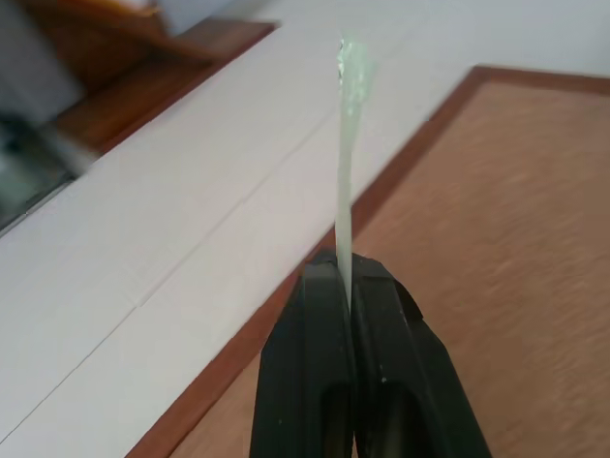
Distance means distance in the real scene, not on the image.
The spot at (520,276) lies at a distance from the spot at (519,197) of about 6 centimeters.
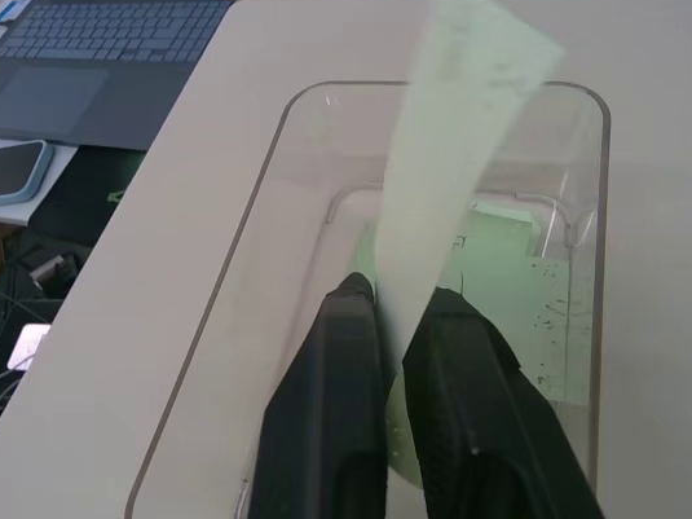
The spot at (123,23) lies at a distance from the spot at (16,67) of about 13 centimeters.
